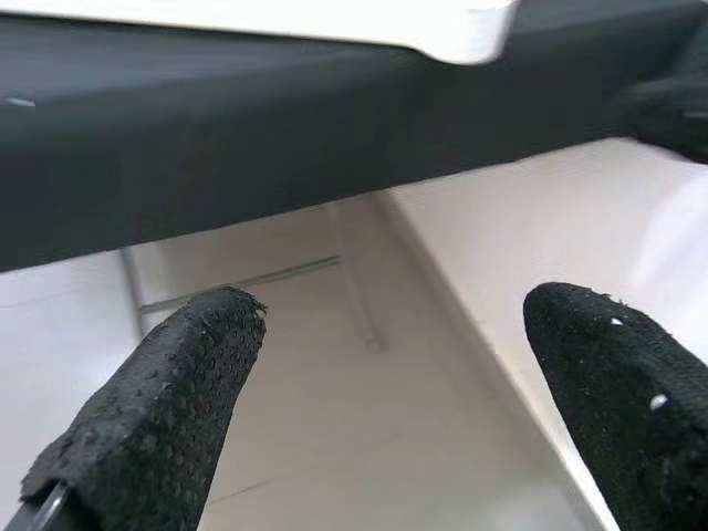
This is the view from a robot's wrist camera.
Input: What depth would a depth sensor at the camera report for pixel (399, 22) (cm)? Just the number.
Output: 29
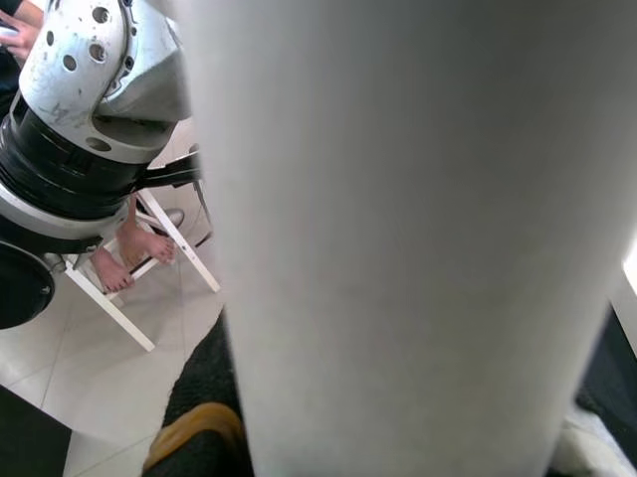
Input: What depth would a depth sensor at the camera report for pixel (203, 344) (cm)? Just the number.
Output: 8
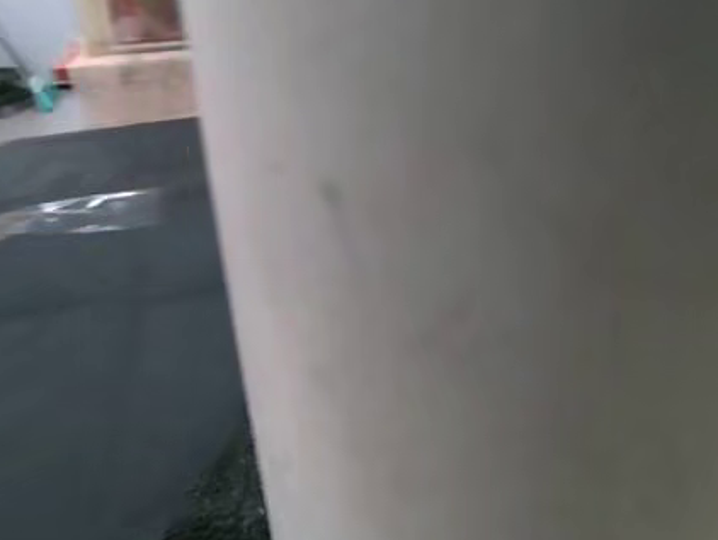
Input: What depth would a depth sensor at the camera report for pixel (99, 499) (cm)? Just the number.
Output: 27
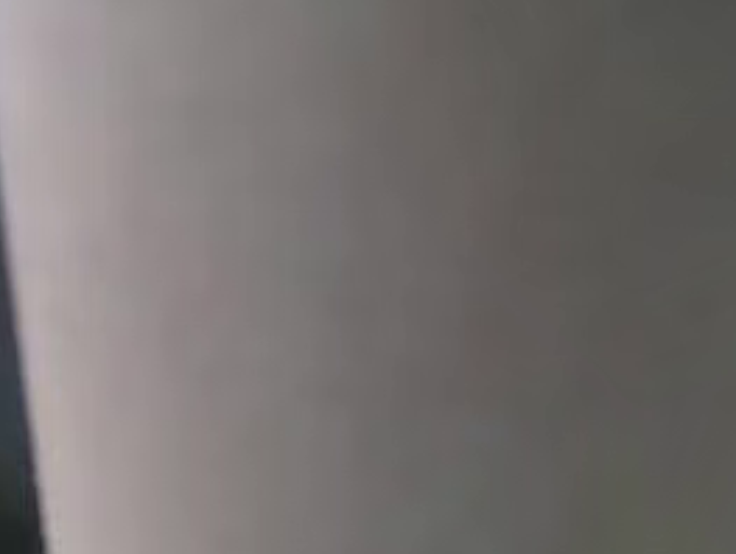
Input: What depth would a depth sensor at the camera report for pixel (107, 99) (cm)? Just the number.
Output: 5
